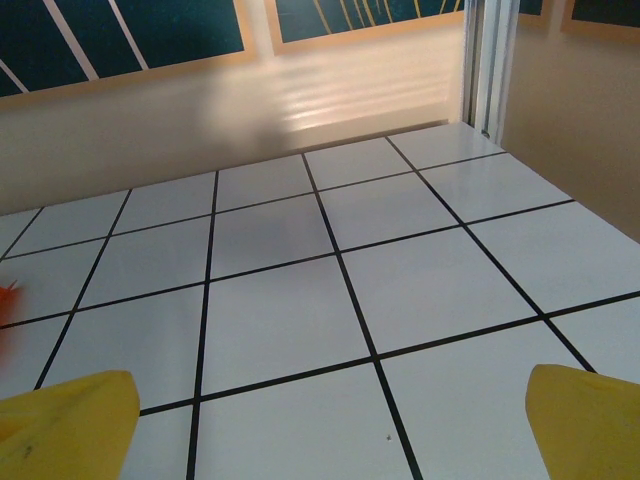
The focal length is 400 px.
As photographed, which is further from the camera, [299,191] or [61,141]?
[61,141]

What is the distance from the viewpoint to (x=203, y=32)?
414mm

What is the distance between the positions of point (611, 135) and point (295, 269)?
280 millimetres

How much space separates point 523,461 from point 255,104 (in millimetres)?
418

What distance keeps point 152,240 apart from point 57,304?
0.089m

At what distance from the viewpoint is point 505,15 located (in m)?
0.419

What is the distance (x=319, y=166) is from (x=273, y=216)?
0.336 feet

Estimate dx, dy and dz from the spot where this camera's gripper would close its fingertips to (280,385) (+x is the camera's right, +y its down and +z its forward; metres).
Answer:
(-0.023, 0.042, 0.121)

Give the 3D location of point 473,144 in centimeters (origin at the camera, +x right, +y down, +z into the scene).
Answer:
(16.5, -10.7, 42.1)

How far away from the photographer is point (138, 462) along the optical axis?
19.0 centimetres

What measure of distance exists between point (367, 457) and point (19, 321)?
0.883 ft

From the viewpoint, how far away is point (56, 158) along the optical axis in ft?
1.468

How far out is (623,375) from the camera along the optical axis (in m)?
0.192

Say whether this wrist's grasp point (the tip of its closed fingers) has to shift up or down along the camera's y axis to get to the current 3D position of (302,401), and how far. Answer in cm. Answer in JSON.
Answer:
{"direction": "down", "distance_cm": 4.7}

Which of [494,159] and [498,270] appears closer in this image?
[498,270]

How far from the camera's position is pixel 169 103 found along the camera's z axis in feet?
1.445

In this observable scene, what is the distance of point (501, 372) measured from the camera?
20.2cm

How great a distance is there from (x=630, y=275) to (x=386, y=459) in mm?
192

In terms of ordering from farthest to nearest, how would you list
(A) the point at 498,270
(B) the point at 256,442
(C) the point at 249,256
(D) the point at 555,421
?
1. (C) the point at 249,256
2. (A) the point at 498,270
3. (B) the point at 256,442
4. (D) the point at 555,421

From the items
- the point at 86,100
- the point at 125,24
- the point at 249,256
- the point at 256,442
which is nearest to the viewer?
the point at 256,442

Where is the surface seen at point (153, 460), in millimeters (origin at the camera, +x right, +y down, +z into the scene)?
(-80, 105, 189)

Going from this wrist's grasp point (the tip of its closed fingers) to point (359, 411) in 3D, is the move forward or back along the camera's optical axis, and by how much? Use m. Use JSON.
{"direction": "forward", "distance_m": 0.103}

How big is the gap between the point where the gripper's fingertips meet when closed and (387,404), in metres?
0.118

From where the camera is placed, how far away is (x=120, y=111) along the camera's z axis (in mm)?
436

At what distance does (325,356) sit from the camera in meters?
0.225

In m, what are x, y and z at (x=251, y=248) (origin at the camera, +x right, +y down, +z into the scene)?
(-0.055, 0.003, 0.322)

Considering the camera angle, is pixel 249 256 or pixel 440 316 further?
pixel 249 256
